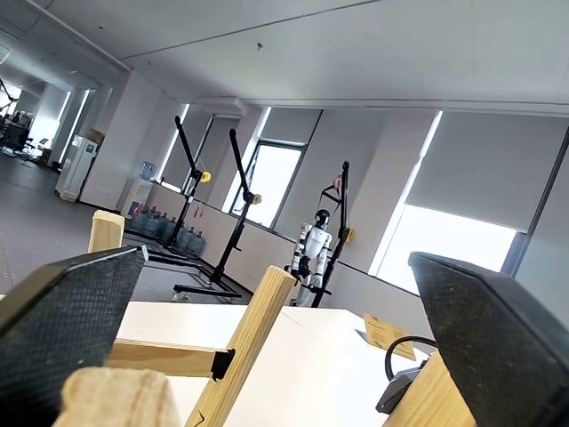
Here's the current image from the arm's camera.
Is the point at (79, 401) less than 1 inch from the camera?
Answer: No
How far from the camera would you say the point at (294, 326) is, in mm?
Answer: Approximately 855 millimetres
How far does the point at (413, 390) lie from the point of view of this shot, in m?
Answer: Approximately 0.166 metres
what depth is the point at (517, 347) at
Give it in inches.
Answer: Approximately 1.9 inches
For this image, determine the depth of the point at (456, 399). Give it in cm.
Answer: Approximately 15.0 centimetres
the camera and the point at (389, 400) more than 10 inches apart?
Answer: No
